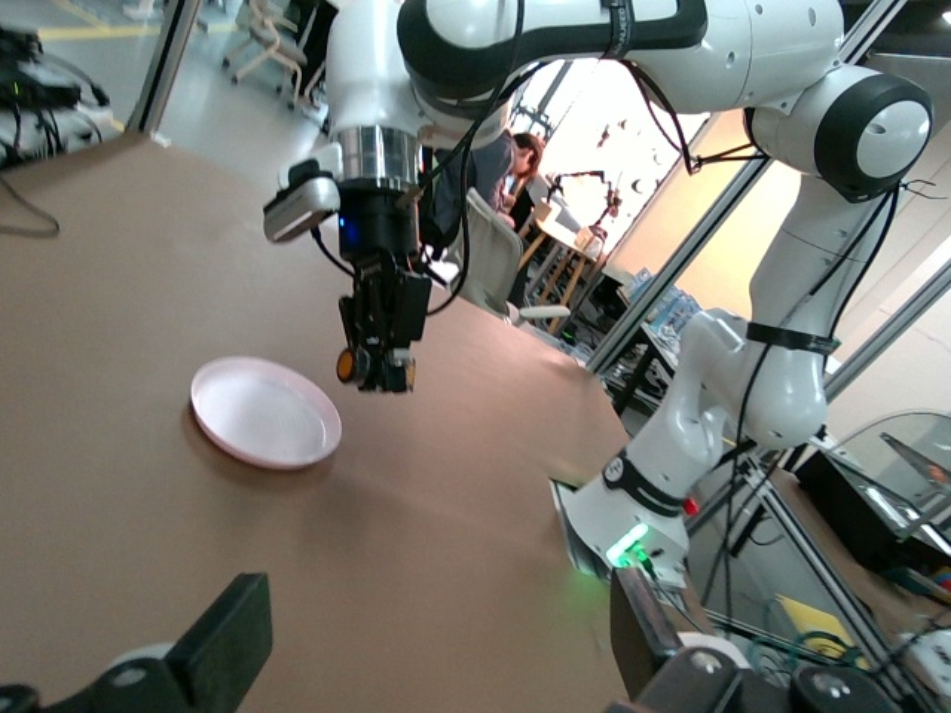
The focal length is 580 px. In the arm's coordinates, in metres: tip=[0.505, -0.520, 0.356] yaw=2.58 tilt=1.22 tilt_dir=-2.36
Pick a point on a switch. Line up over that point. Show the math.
Switch: at (346, 363)
Where the gripper would land: below the picture
Gap right in the picture ≈ -0.032 m
Gap up in the picture ≈ 0.389 m
Picture right, in the arm's axes = (cos(yaw), sin(yaw)) = (cos(2.58), sin(2.58)) = (-0.846, 0.533)
Picture up, in the arm's axes = (-sin(yaw), cos(yaw)) = (-0.533, -0.846)
Move = gap right · picture right + gap up · picture up = -0.032 · (-0.846, 0.533) + 0.389 · (-0.533, -0.846) = (-0.180, -0.346) m
Target = tip + move = (0.505, -0.520) + (-0.180, -0.346) = (0.325, -0.866) m
Distance to move = √((-0.180)² + (-0.346)²) = 0.390 m
Lined up to begin with (within 0.02 m)? 0.390 ≥ 0.02, so no
